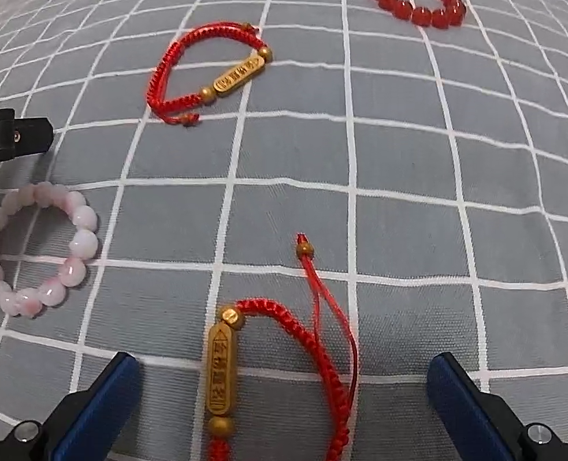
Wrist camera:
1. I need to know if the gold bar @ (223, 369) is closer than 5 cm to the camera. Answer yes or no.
no
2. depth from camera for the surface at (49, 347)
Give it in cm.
11.2 cm
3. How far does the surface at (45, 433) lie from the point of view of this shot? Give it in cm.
5.9 cm
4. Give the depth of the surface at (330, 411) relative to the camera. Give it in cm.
10.1 cm
